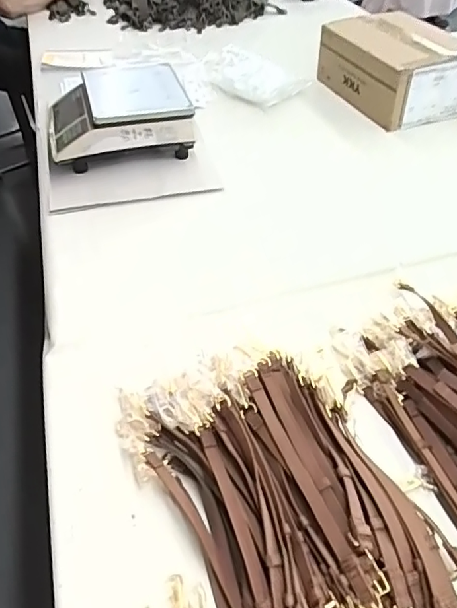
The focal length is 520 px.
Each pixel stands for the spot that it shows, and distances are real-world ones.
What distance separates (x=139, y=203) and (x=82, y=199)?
0.371 feet

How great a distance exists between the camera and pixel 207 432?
655 mm

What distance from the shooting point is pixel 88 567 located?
0.591 metres

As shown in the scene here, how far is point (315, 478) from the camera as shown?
0.606 m

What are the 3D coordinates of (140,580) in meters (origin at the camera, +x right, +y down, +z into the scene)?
(-0.096, 0.301, 0.579)

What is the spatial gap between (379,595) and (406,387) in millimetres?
281

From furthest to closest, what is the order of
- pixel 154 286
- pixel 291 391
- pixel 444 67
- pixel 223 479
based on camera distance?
1. pixel 444 67
2. pixel 154 286
3. pixel 291 391
4. pixel 223 479

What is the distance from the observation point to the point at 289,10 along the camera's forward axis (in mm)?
1809

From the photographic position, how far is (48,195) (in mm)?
1019

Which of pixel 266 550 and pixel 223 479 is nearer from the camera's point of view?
pixel 266 550

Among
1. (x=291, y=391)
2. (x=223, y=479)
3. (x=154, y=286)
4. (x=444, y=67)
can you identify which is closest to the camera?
(x=223, y=479)

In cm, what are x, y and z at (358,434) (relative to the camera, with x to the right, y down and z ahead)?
(17.5, 17.4, 70.9)

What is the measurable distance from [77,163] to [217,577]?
0.813 m

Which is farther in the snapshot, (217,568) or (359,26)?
(359,26)

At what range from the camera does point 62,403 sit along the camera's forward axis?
73.1cm

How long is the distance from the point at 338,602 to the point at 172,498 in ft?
0.697

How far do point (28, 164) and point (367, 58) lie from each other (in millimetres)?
1647

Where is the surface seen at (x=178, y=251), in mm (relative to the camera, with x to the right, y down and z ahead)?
(-106, -112, 1076)

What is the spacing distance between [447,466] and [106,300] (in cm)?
58.9

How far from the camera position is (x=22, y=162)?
2299 mm

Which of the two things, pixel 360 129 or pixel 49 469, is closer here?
pixel 49 469

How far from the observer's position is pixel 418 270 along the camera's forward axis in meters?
0.899

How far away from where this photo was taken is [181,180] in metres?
1.074
